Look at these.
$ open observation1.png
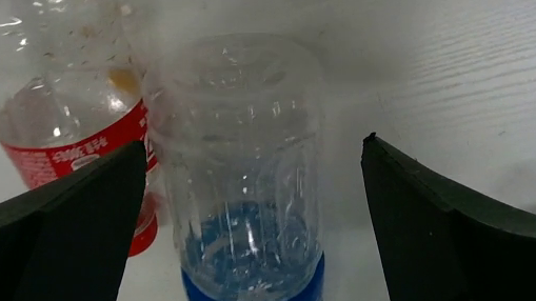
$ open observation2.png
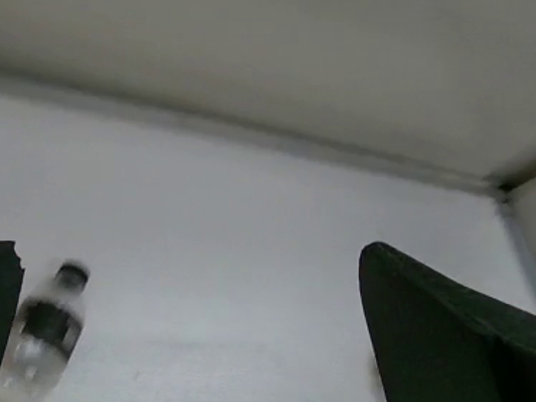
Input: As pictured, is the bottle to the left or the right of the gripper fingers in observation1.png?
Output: left
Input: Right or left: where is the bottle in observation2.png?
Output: left
